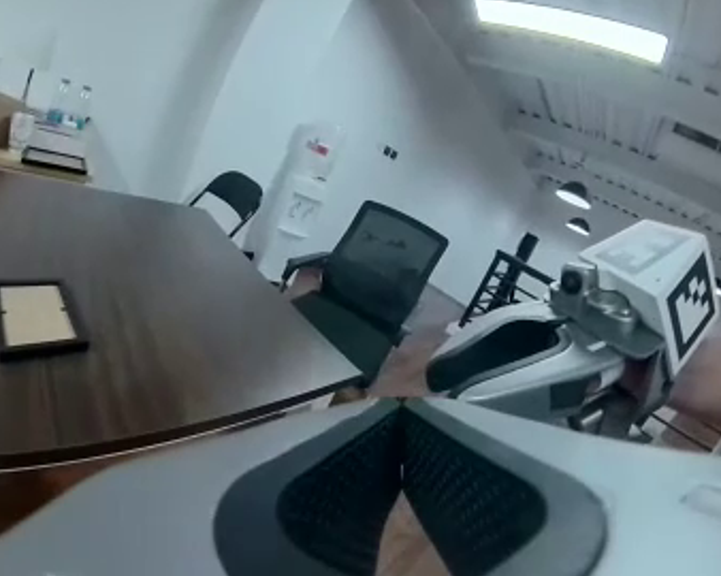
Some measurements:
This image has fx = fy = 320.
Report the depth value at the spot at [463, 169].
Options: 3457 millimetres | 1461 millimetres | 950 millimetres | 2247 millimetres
3457 millimetres
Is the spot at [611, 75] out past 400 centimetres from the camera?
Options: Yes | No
No
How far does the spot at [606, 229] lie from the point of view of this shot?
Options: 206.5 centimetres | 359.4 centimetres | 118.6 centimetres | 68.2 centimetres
359.4 centimetres
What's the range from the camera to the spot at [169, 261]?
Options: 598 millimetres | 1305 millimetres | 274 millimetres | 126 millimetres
598 millimetres
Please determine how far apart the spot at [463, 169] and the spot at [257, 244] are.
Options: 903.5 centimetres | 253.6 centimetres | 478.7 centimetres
253.6 centimetres
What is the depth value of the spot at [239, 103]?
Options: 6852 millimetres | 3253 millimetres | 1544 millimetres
1544 millimetres
